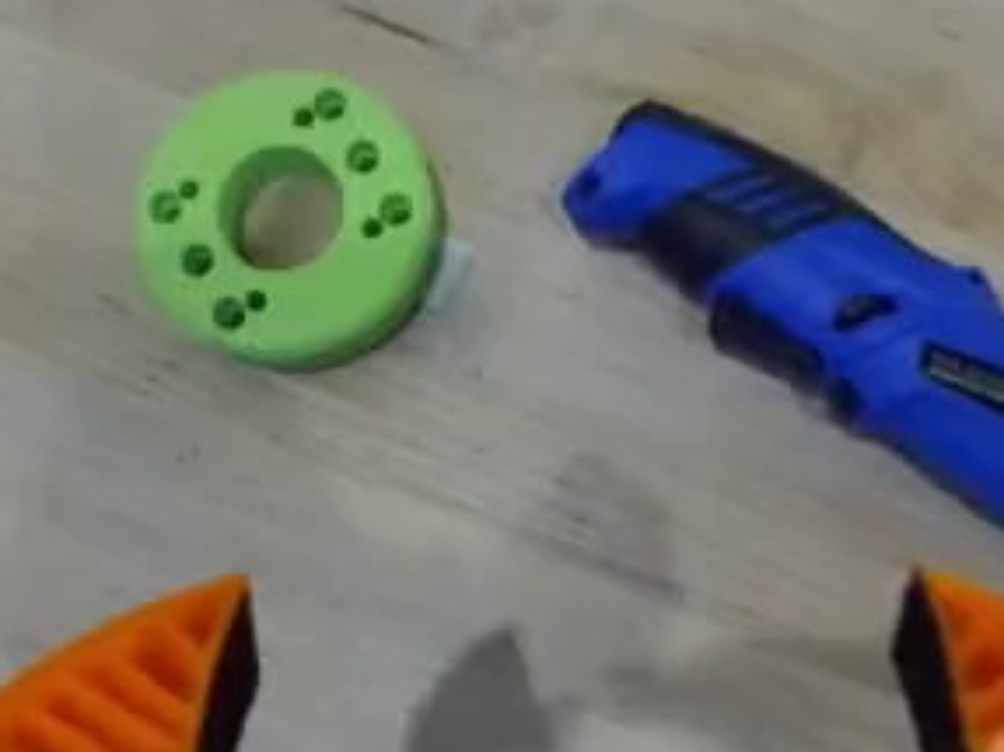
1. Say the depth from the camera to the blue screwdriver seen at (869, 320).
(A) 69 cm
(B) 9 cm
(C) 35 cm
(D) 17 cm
(C) 35 cm
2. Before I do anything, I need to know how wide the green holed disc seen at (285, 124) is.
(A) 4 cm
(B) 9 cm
(B) 9 cm
